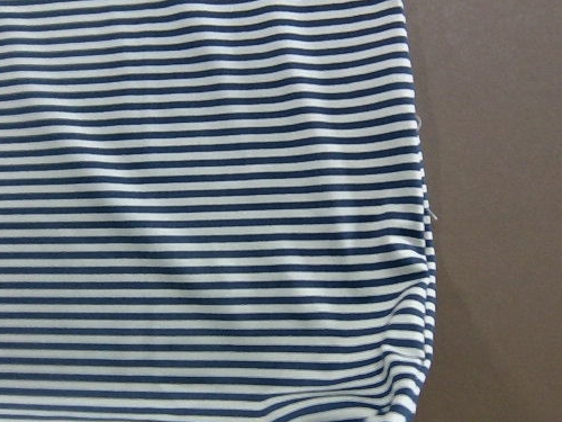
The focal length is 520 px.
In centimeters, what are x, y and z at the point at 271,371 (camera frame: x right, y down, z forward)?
(-0.4, 6.3, 20.1)

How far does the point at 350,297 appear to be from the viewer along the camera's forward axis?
0.20 m

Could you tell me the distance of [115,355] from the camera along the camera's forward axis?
21.5 centimetres

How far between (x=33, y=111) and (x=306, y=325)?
0.15 m

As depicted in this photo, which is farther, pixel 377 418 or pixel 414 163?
pixel 414 163

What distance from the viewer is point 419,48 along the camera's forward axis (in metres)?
0.21

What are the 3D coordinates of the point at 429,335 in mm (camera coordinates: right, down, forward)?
(55, 46, 188)

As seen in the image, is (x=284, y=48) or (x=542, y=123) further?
(x=284, y=48)

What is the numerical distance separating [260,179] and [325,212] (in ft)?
0.10

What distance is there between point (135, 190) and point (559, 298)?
0.579 feet

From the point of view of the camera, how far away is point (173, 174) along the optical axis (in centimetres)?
22.6

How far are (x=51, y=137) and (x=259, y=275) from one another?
10.9cm

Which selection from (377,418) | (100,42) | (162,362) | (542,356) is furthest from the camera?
(100,42)

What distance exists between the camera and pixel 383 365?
0.619 feet

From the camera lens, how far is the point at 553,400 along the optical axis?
18.8 centimetres

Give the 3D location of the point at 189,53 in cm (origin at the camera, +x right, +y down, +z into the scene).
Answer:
(-4.0, -6.9, 23.3)

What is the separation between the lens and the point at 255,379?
201 mm

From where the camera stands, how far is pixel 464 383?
7.62 inches

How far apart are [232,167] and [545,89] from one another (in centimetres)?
13.1

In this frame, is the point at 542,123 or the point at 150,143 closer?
the point at 542,123

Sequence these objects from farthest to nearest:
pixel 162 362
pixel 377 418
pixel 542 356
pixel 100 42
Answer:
pixel 100 42 → pixel 162 362 → pixel 542 356 → pixel 377 418

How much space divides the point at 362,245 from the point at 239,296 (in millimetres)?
53

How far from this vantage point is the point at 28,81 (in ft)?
0.78
